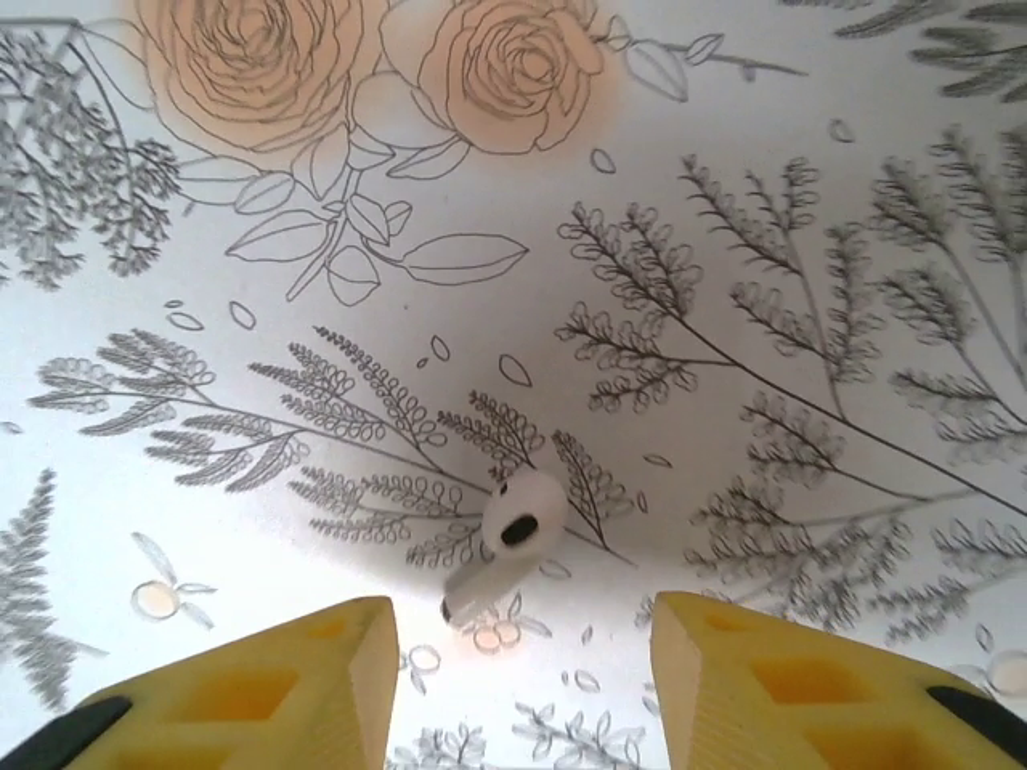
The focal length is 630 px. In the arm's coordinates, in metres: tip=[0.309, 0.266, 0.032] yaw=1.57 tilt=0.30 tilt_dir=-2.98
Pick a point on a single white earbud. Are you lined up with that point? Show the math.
Single white earbud: at (517, 522)
Where the gripper would land: (529, 565)
Error right in the image ≈ -0.002 m
Error up in the image ≈ 0.008 m
Image right, in the arm's axes = (cos(yaw), sin(yaw)) = (cos(1.57), sin(1.57)) = (0.001, 1.000)
Image up, in the arm's axes = (-sin(yaw), cos(yaw)) = (-1.000, 0.001)
Move = error right × image right + error up × image up = -0.002 × (0.001, 1.000) + 0.008 × (-1.000, 0.001) = (-0.008, -0.002) m
Goal = tip + move = (0.309, 0.266) + (-0.008, -0.002) = (0.301, 0.264) m
Distance to move = √((-0.008)² + (-0.002)²) = 0.008 m
Lined up (within 0.02 m)? 0.008 < 0.02, so yes
